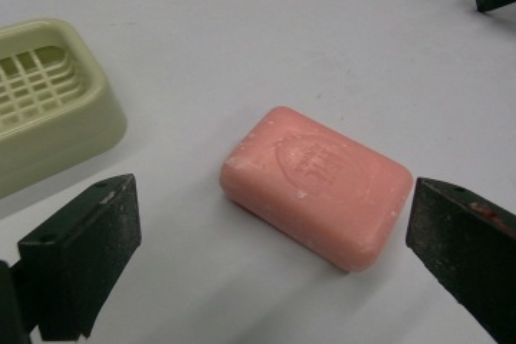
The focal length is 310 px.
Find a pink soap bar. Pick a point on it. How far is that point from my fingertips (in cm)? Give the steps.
Where the fingertips would meet: at (268, 192), depth ~ 11.4 cm
Pink soap bar: at (316, 185), depth ~ 13.1 cm
Ahead = object depth - fingertip depth = 13.1 - 11.4 = 1.7 cm
Right of the fingertips ~ 2.1 cm
Down from the fingertips ~ -0.2 cm
Straight-line distance = sqrt(ahead**2 + right**2 + down**2) = sqrt(1.7**2 + 2.1**2 + (-0.2)**2) = 2.7 cm
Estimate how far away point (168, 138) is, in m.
0.18
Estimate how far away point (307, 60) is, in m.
0.22
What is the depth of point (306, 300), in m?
0.13
